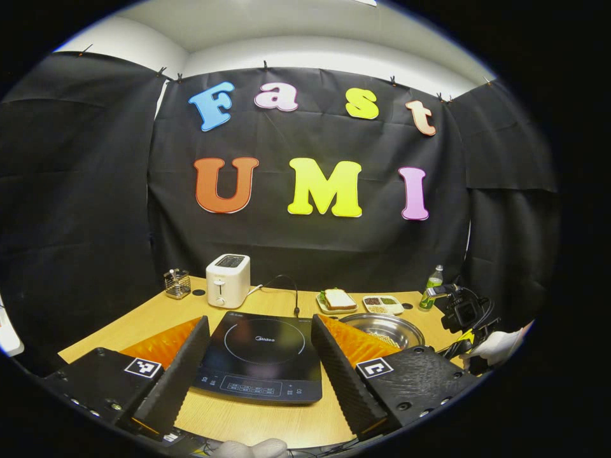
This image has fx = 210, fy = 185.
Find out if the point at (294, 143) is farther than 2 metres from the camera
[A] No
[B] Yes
A
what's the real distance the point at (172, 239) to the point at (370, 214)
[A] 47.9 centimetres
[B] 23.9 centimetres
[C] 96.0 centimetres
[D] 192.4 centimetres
C
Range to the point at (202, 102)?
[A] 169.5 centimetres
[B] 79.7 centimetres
B
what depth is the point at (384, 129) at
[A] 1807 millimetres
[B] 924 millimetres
B
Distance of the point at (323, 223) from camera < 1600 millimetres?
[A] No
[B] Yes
B
